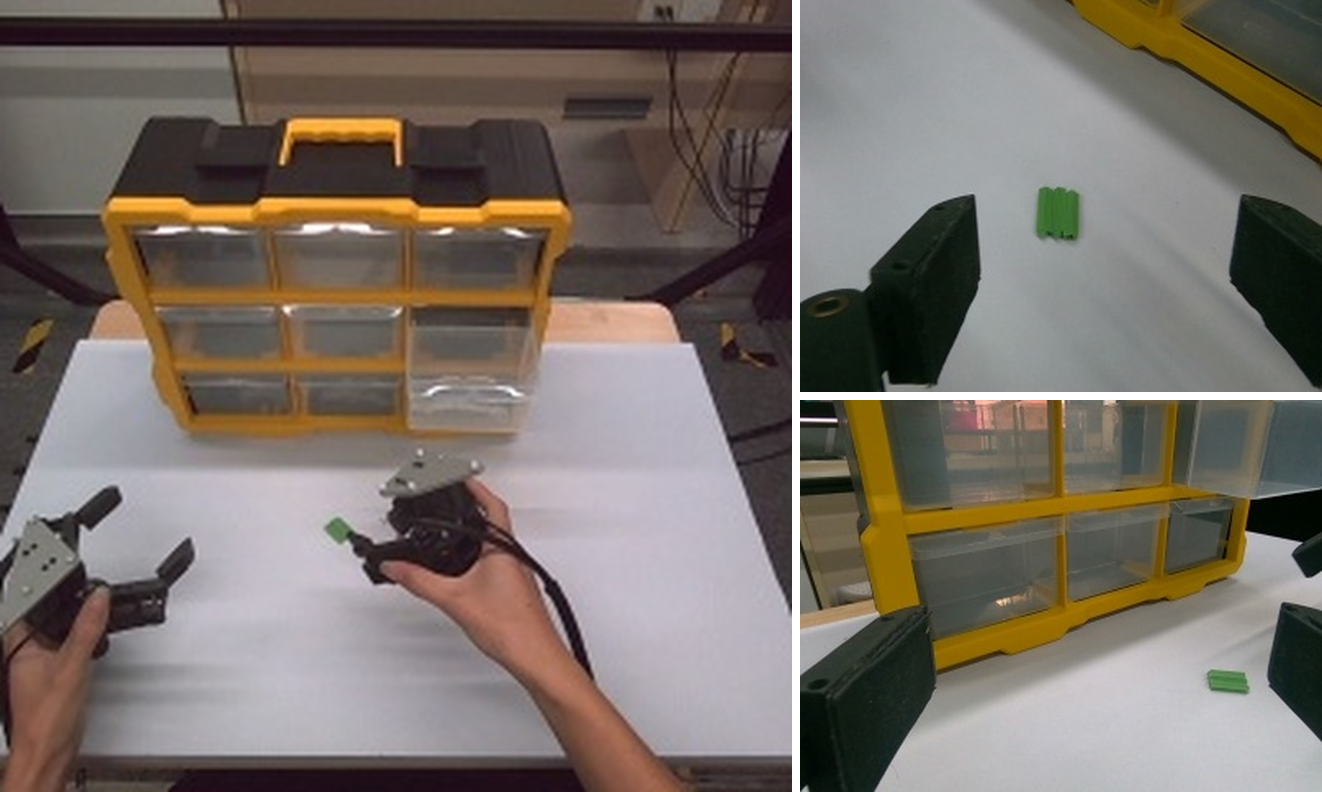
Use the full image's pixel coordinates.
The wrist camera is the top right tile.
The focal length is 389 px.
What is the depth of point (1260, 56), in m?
0.210
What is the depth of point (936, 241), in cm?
7.5
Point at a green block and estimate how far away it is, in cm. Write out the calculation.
Pixel: (1059, 213)
Edges: (1037, 214), (1079, 214)
Size in pixels = 1079 - 1037 = 42 px
Real size ≈ 1.9 cm
Depth = focal length · real size / size in pixels = 389 · 1.9 / 42 = 17.6 cm
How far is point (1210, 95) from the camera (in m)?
0.235
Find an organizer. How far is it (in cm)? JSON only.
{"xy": [1321, 152], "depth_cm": 19.7}
